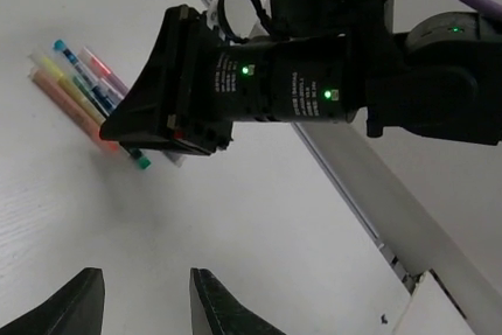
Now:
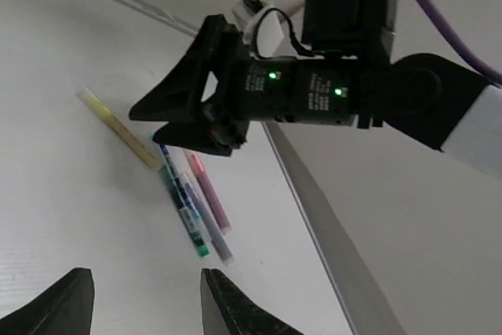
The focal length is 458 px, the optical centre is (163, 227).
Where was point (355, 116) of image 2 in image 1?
moved
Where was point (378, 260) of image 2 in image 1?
hidden
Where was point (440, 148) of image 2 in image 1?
moved
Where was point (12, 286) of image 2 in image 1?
out of view
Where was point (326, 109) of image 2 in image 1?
moved
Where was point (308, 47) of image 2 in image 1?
moved
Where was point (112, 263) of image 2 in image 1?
[36, 209]
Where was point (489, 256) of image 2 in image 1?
hidden
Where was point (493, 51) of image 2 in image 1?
out of view
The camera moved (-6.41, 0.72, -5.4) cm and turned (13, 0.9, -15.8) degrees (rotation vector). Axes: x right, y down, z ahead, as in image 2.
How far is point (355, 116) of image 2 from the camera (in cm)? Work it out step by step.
Match in image 1: it moved, so can't triangulate
Depth ≈ 35.1 cm
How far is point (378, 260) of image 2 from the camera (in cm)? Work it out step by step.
Match in image 1: hidden, so can't triangulate
Depth ≈ 74.7 cm
